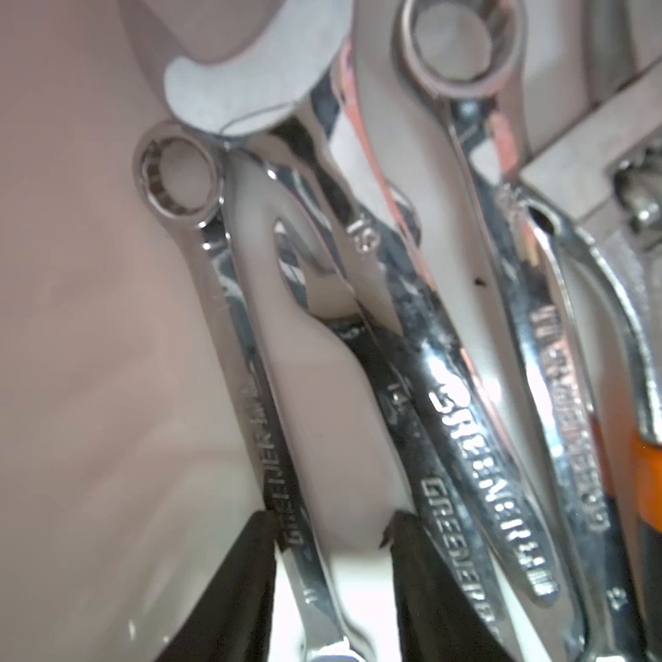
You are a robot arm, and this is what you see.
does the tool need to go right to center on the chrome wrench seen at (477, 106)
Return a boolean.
true
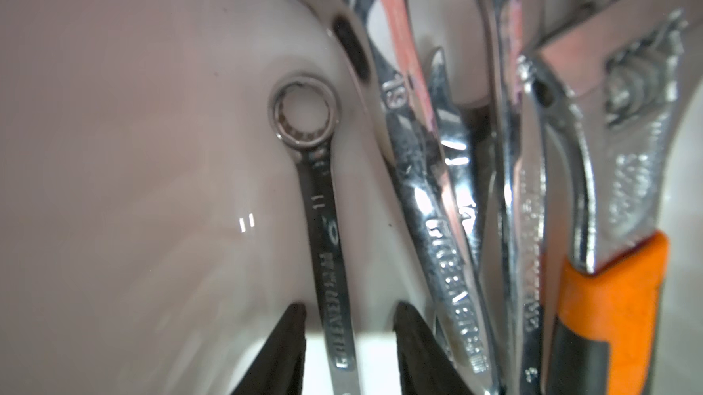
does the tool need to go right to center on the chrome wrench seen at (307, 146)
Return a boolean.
false
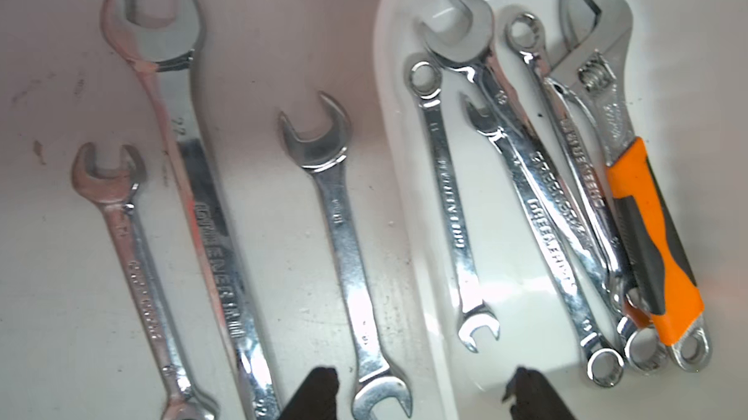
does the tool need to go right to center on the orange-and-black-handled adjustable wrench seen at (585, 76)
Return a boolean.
true
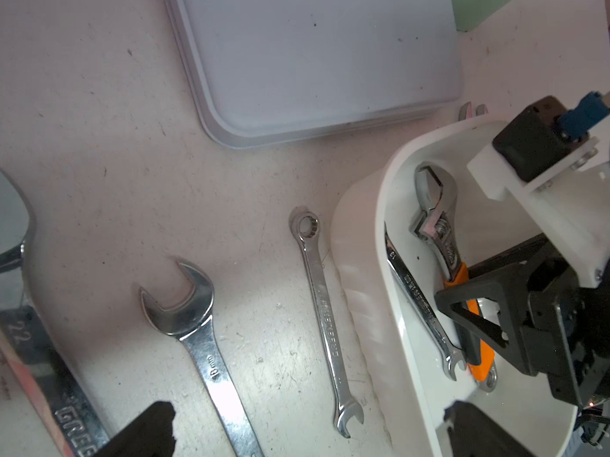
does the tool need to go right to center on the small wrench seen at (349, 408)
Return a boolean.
true
